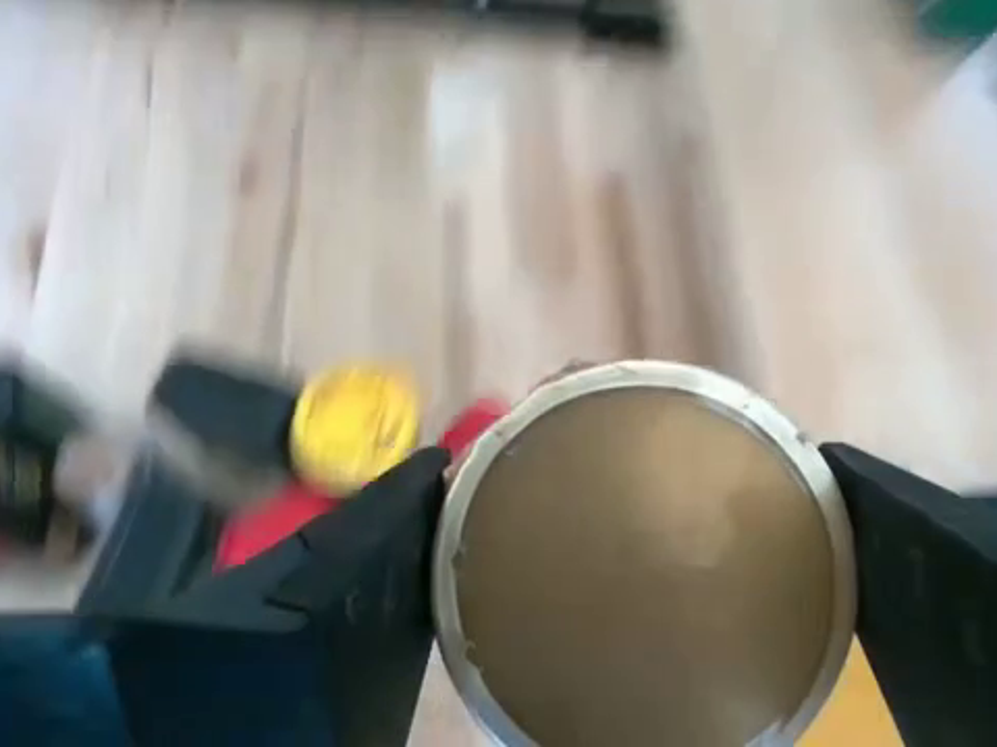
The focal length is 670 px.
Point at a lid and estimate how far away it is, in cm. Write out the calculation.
Pixel: (644, 557)
Opposite edges: (436, 555), (850, 551)
Apparent size = √((850 − 436)² + (555 − 551)²) = 414 px
Actual size ≈ 5.6 cm
Depth = focal length × actual size / apparent size = 670 × 5.6 / 414 = 9.1 cm
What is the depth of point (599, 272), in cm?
44.3
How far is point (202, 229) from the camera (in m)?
0.393
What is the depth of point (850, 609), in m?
0.091
